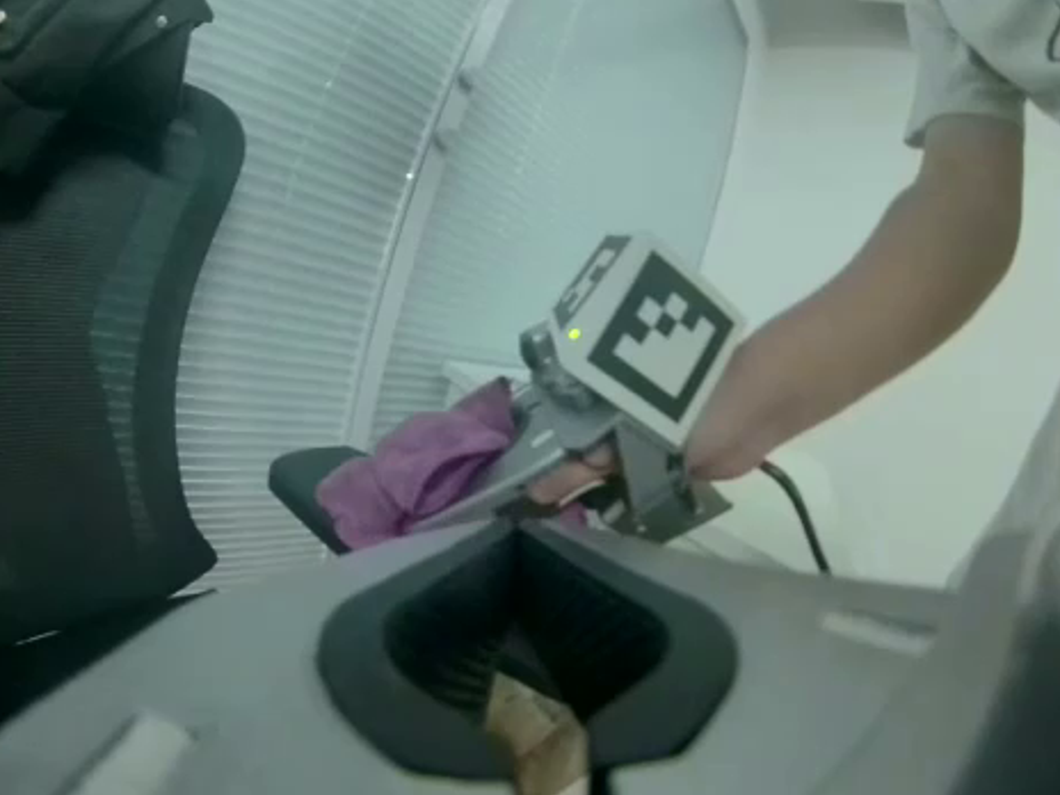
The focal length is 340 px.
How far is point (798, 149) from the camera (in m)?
1.028
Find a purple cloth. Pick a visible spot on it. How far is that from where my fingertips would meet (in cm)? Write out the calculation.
Where the fingertips would meet: pixel (523, 507), depth: about 11.0 cm
Purple cloth: pixel (428, 464), depth: about 15.6 cm
Forward = object depth - fingertip depth = 15.6 - 11.0 = 4.6 cm
Right of the fingertips: about -4.2 cm
Down from the fingertips: about 0.1 cm
Distance = sqrt(forward^2 + right^2 + down^2) = sqrt(4.6^2 + (-4.2)^2 + 0.1^2) = 6.2 cm
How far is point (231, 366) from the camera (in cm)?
39.5
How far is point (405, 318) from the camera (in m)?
0.538
